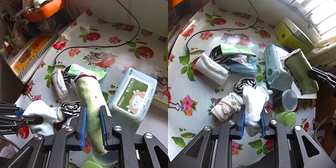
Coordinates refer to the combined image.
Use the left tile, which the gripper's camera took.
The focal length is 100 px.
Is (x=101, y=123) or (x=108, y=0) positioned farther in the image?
(x=108, y=0)

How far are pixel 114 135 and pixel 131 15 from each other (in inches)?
19.02

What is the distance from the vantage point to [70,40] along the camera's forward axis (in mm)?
451

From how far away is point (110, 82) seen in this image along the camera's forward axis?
1.001 feet

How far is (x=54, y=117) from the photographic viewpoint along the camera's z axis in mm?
213

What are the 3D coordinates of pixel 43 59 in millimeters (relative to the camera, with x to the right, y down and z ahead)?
(-216, -127, 485)

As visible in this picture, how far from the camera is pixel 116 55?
350mm

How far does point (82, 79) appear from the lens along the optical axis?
141 millimetres

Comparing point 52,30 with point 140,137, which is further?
point 52,30

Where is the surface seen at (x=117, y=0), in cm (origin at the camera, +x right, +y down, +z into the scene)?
(14.4, -37.8, 32.2)

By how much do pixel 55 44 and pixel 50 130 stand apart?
37.4 cm

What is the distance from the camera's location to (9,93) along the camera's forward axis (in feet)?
3.307

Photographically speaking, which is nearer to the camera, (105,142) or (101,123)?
(105,142)

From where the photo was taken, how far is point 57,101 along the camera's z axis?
12.93 inches

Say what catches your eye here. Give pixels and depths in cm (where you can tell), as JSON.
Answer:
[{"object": "sock", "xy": [40, 111], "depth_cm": 19.0}, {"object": "black cable", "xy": [92, 46]}, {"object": "wipes pack", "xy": [134, 99], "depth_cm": 19.5}]

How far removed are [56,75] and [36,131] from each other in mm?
210

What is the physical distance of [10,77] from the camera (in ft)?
3.672

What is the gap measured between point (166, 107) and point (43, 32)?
77.0 centimetres
